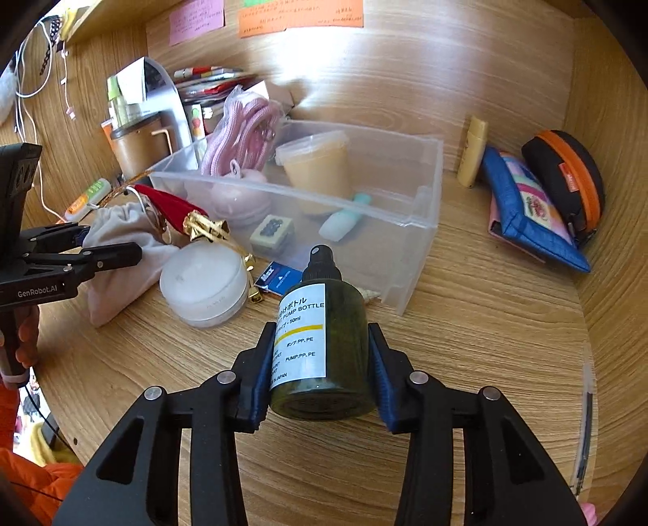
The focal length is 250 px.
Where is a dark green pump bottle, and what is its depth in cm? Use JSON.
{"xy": [344, 344], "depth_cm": 8.4}
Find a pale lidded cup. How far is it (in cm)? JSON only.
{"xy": [318, 162], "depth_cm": 18.9}
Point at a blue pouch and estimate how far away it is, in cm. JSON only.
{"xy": [519, 211], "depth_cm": 16.5}
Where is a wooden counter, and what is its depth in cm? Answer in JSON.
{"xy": [466, 324], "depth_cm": 15.8}
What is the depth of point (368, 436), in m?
0.112
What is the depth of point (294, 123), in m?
0.258
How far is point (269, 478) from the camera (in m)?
0.095
